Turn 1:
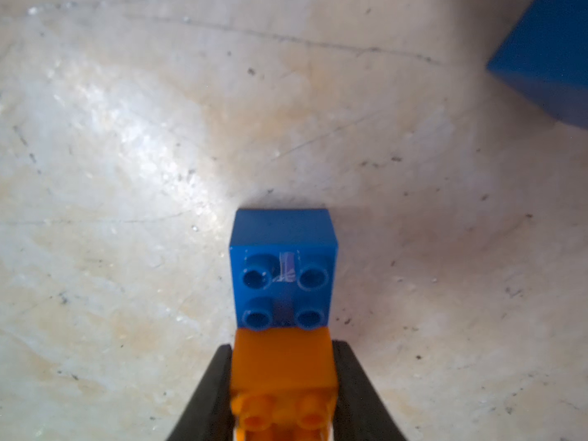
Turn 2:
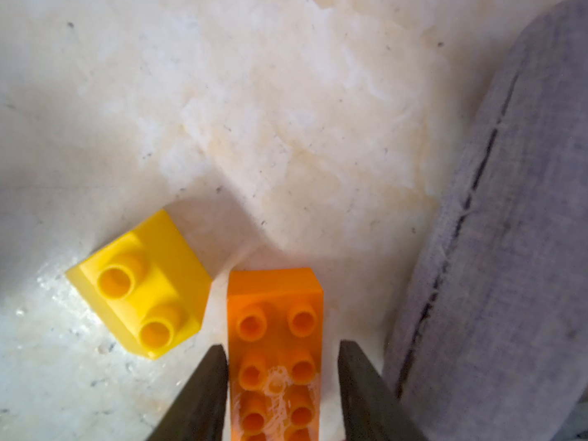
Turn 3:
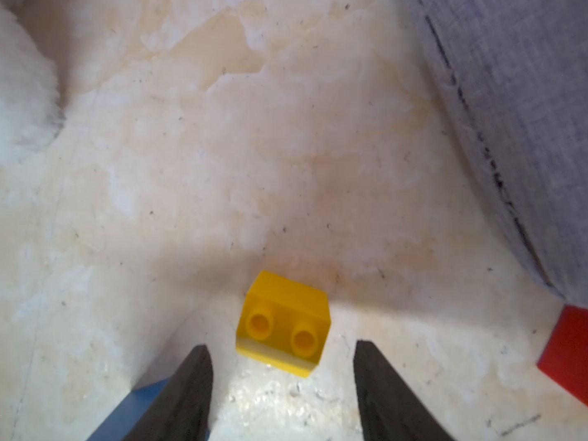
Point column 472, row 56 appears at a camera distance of 9.1 cm.
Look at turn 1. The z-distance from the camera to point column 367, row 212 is 10.0 cm.
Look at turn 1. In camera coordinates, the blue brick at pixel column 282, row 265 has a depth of 8.3 cm.
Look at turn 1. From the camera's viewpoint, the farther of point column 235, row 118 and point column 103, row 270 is point column 103, row 270.
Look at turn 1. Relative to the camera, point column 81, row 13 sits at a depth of 6.4 cm.
